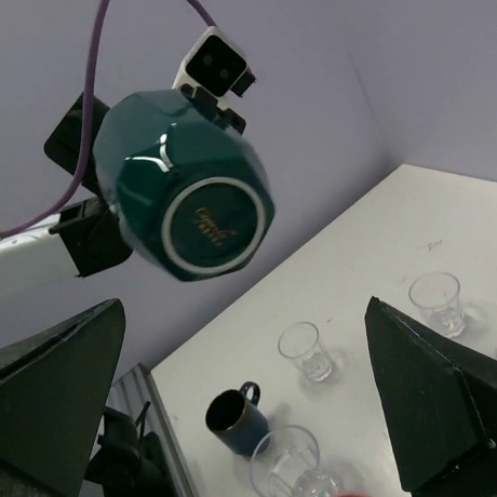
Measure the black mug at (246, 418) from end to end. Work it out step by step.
Real size: about 8.1 cm
Endpoints: (219, 394), (264, 435)
Size in pixels = sqrt((264 - 219)^2 + (435 - 394)^2) = 61 px
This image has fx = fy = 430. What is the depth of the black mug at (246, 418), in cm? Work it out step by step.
Distance = focal length * real size / size in pixels = 430 * 8.1 / 61 = 57.1 cm
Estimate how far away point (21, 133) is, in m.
0.663
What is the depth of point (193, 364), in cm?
79.6
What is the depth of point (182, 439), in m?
0.672
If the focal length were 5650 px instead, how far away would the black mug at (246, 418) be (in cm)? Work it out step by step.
Distance = focal length * real size / size in pixels = 5650 * 8.1 / 61 = 750.2 cm
